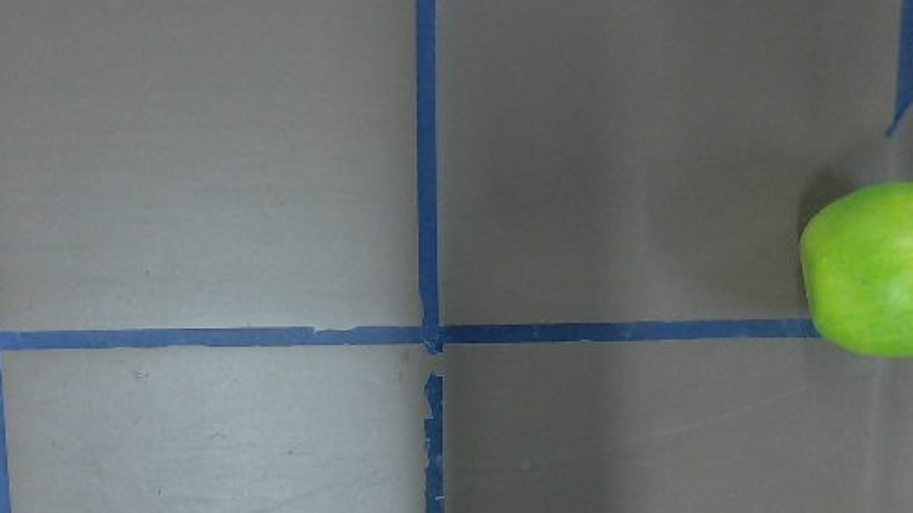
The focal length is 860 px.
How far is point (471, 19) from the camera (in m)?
0.432
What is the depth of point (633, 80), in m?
0.435
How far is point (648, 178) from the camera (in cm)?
44.1
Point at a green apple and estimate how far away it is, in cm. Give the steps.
Location: (880, 250)
Edge pixels: (882, 183), (882, 355)
Size in the image = 355 - 183 = 172 px
Actual size ≈ 8.0 cm
Distance = focal length · actual size / size in the image = 860 · 8.0 / 172 = 40.0 cm
